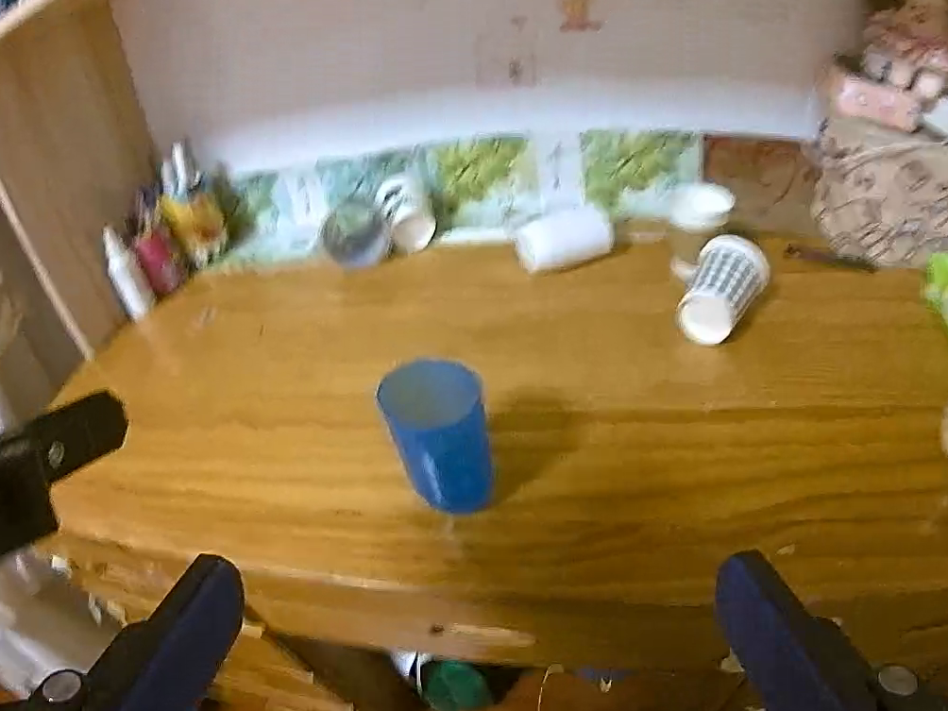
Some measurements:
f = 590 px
Does the white cup near [402, 199] miss out on being the more distant of it and the blue cup near [428, 399] from the lens?
a. yes
b. no
b
If someone viewed this photo upside down, would the white cup near [402, 199] look lower than the blue cup near [428, 399] to them?
a. yes
b. no
a
If someone denied that the white cup near [402, 199] is farther from the camera than the blue cup near [428, 399], would they be right or wrong?
a. right
b. wrong
b
